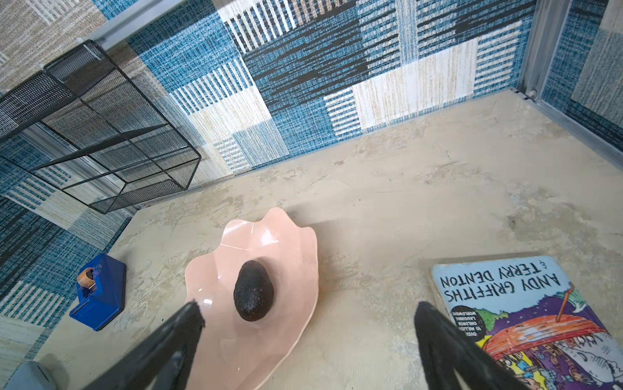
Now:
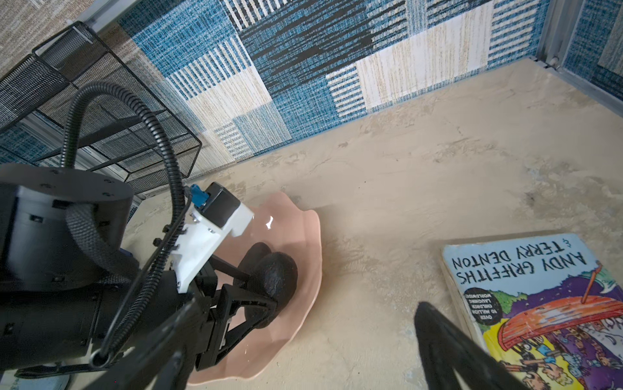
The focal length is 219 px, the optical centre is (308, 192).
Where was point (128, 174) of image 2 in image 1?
[124, 183]
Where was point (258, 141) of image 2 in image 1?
[256, 156]
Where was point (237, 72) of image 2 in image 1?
[238, 91]
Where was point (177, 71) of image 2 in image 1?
[181, 88]
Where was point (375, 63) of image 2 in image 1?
[370, 88]
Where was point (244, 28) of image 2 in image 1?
[248, 51]
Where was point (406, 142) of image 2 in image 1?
[398, 162]
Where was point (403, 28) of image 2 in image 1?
[396, 57]
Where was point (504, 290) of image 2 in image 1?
[487, 308]
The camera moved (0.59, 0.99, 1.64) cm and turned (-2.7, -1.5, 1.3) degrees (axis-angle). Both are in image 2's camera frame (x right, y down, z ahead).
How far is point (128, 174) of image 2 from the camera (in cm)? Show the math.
In image 1: (124, 183)
Lens distortion: small
Corrected for the turn = (124, 183) rotated by (2.7, 1.5, -1.3) degrees = (133, 177)
Disparity in x = 133 - 128 = 5 px, too small to triangulate
Depth ≈ 73.6 cm
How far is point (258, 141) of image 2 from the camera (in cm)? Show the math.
In image 1: (256, 156)
Lens distortion: small
Corrected for the turn = (256, 156) rotated by (2.7, 1.5, -1.3) degrees = (261, 147)
Disparity in y = 147 - 141 = 6 px, too small to triangulate
Depth ≈ 64.0 cm
